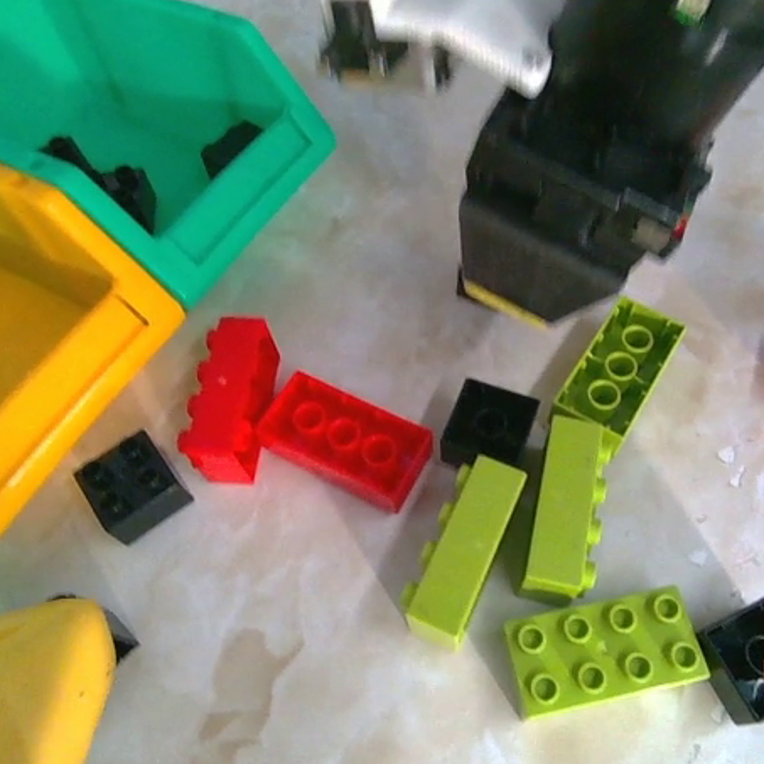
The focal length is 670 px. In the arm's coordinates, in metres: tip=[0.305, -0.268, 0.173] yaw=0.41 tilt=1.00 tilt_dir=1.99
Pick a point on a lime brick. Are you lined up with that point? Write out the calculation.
Lime brick: pixel (602, 653)
Spot straight below the gripper: (441, 734)
Offset right in the image ≈ 0.055 m
Offset up in the image ≈ 0.023 m
Image right, in the arm's axes = (cos(yaw), sin(yaw)) = (cos(0.41), sin(0.41)) = (0.917, 0.399)
Image up, in the arm's axes = (-sin(yaw), cos(yaw)) = (-0.399, 0.917)
Move = offset right × image right + offset up × image up = 0.055 × (0.917, 0.399) + 0.023 × (-0.399, 0.917) = (0.041, 0.043) m
Target = tip + move = (0.305, -0.268) + (0.041, 0.043) = (0.346, -0.225) m
Length of the move = √(0.041² + 0.043²) = 0.059 m
Lined up (within 0.02 m)? 0.059 ≥ 0.02, so no
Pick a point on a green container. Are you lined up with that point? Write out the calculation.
Green container: pixel (145, 76)
Spot straight below the gripper: (441, 734)
Offset right in the image ≈ -0.157 m
Offset up in the image ≈ 0.309 m
Image right, in the arm's axes = (cos(yaw), sin(yaw)) = (cos(0.41), sin(0.41)) = (0.917, 0.399)
Image up, in the arm's axes = (-sin(yaw), cos(yaw)) = (-0.399, 0.917)
Move = offset right × image right + offset up × image up = -0.157 × (0.917, 0.399) + 0.309 × (-0.399, 0.917) = (-0.267, 0.221) m
Target = tip + move = (0.305, -0.268) + (-0.267, 0.221) = (0.038, -0.047) m
Length of the move = √((-0.267)² + 0.221²) = 0.347 m
Lined up (within 0.02 m)? 0.347 ≥ 0.02, so no
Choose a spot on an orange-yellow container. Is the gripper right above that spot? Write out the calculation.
Orange-yellow container: pixel (48, 317)
Spot straight below the gripper: (441, 734)
Offset right in the image ≈ -0.188 m
Offset up in the image ≈ 0.175 m
Image right, in the arm's axes = (cos(yaw), sin(yaw)) = (cos(0.41), sin(0.41)) = (0.917, 0.399)
Image up, in the arm's axes = (-sin(yaw), cos(yaw)) = (-0.399, 0.917)
Move = offset right × image right + offset up × image up = -0.188 × (0.917, 0.399) + 0.175 × (-0.399, 0.917) = (-0.242, 0.085) m
Target = tip + move = (0.305, -0.268) + (-0.242, 0.085) = (0.063, -0.183) m
Length of the move = √((-0.242)² + 0.085²) = 0.256 m
Lined up (within 0.02 m)? 0.256 ≥ 0.02, so no
